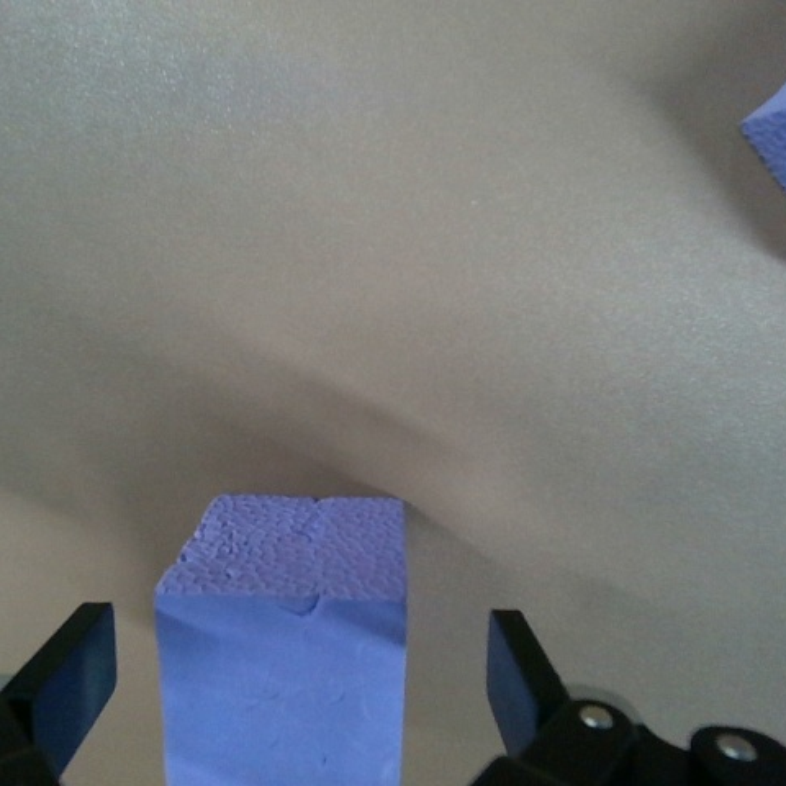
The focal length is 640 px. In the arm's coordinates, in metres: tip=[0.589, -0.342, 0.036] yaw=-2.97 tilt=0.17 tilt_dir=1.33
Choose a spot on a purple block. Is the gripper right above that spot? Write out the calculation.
Purple block: pixel (284, 657)
Going straight down, the gripper lands at: (302, 639)
Offset right in the image ≈ -0.003 m
Offset up in the image ≈ 0.005 m (measured parallel to the ground, though from here the point appears below the landing spot)
Image right, in the arm's axes = (cos(yaw), sin(yaw)) = (cos(-2.97), sin(-2.97)) = (-0.985, -0.171)
Image up, in the arm's axes = (-sin(yaw), cos(yaw)) = (0.171, -0.985)
Move = offset right × image right + offset up × image up = -0.003 × (-0.985, -0.171) + 0.005 × (0.171, -0.985) = (0.004, -0.004) m
New position = tip + move = (0.589, -0.342) + (0.004, -0.004) = (0.593, -0.346) m
Distance to move = √(0.004² + (-0.004)²) = 0.006 m
Lined up (within 0.02 m)? 0.006 < 0.02, so yes
